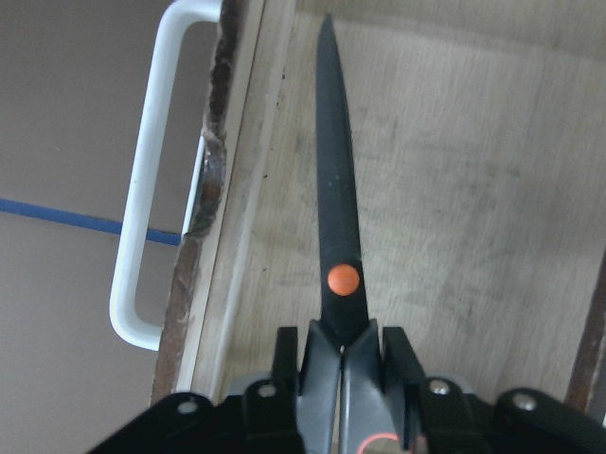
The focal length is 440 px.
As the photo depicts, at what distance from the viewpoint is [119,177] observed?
1.129 ft

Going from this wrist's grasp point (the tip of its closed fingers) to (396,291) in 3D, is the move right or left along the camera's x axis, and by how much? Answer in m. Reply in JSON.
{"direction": "right", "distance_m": 0.035}

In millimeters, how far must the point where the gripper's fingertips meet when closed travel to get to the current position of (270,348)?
85

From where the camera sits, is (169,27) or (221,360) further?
(221,360)

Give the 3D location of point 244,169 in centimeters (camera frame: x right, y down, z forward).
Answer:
(-2.8, -2.5, 19.7)

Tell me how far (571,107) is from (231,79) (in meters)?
0.18

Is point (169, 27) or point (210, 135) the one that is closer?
point (210, 135)

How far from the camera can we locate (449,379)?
118 mm

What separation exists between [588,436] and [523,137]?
0.17m

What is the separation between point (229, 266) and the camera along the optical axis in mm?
204

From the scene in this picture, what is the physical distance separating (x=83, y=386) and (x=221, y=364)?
0.641 ft

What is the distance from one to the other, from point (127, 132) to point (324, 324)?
267 millimetres

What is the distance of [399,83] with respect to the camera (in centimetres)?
22.7

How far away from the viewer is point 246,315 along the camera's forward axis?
238mm

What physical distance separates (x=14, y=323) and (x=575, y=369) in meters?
0.38

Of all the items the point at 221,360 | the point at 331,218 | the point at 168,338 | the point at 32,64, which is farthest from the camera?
the point at 32,64

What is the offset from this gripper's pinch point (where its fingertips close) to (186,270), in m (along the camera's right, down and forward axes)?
(-0.060, -0.040, 0.015)

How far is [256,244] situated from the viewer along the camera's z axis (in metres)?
0.23

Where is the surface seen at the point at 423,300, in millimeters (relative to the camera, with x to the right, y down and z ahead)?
(62, 40, 233)

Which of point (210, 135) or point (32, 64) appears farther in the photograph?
point (32, 64)

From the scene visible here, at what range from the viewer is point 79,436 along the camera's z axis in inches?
13.82

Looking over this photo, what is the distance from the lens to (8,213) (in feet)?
1.11

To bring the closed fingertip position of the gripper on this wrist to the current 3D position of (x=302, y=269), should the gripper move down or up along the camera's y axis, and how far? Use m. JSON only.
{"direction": "up", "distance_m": 0.035}

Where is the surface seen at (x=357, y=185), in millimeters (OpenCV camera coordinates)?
(26, -21, 229)

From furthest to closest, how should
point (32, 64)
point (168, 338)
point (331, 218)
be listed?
point (32, 64) > point (168, 338) > point (331, 218)

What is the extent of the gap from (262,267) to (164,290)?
0.15 meters

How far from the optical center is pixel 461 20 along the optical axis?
0.23 metres
